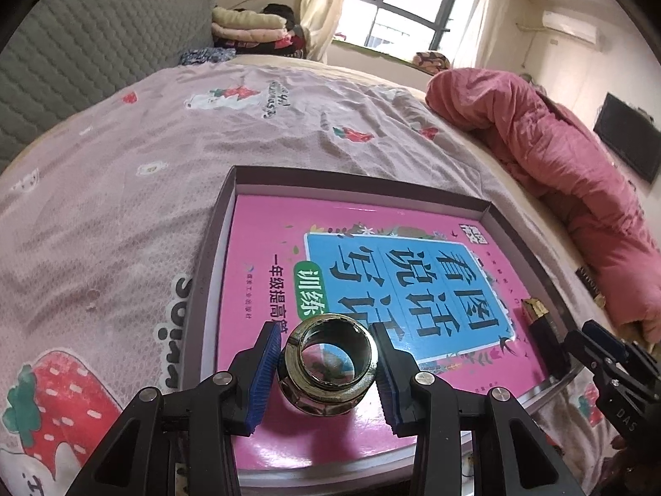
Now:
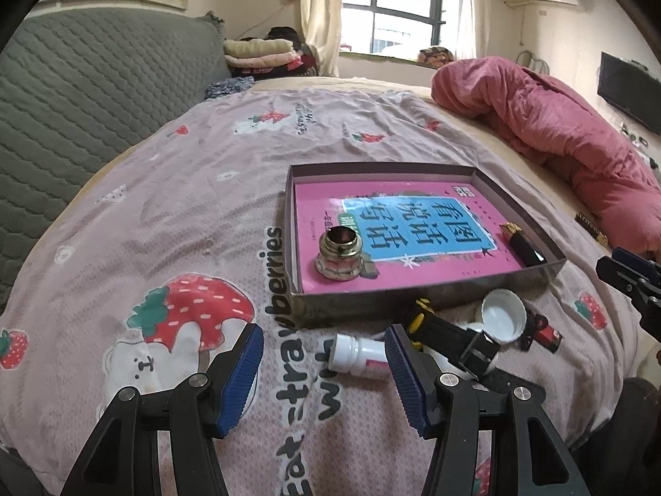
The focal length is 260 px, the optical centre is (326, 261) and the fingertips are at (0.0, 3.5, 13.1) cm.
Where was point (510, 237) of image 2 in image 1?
[533, 320]
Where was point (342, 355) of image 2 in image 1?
out of view
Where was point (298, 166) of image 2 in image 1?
[246, 168]
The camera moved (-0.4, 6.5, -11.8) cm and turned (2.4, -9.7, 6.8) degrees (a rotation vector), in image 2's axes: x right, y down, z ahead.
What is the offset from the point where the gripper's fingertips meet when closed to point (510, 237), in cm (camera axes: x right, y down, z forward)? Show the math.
Same point in image 1: (533, 320)
Lens distortion: too large to triangulate
Depth by eye ~ 25.5 cm
Right of the camera ~ 22.1 cm
Down from the camera ~ -2.9 cm
Offset = (right, down, depth) - fingertips = (22.1, -2.9, 25.5) - (0.0, 3.5, 13.1) = (22.1, -6.4, 12.4) cm
Between the fingers? no
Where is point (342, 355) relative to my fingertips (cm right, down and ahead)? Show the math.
Same point in image 1: out of view, so can't triangulate
Depth by eye ~ 15.7 cm
Right of the camera ~ 1.0 cm
Down from the camera ~ 5.9 cm
Offset = (right, down, depth) - fingertips = (1.0, 5.9, 15.7) - (0.0, 3.5, 13.1) = (1.0, 2.4, 2.6) cm
Between the fingers? no
